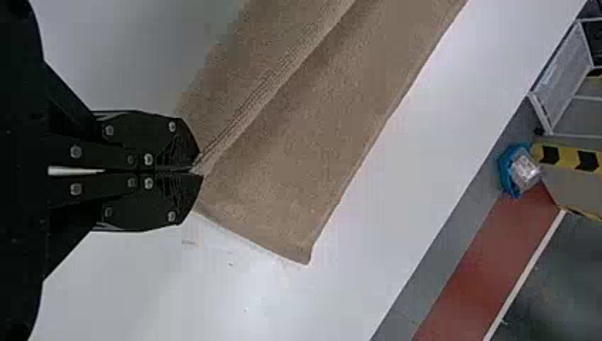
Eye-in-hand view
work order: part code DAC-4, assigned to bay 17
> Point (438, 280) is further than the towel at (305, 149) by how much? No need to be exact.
156 centimetres
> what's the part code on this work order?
DAC-4
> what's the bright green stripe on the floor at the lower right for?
the stripe there is red, not green
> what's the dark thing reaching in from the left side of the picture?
a black robot gripper
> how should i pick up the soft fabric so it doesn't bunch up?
pinch it gently near a corner or edge and lift slowly so it hangs straight.
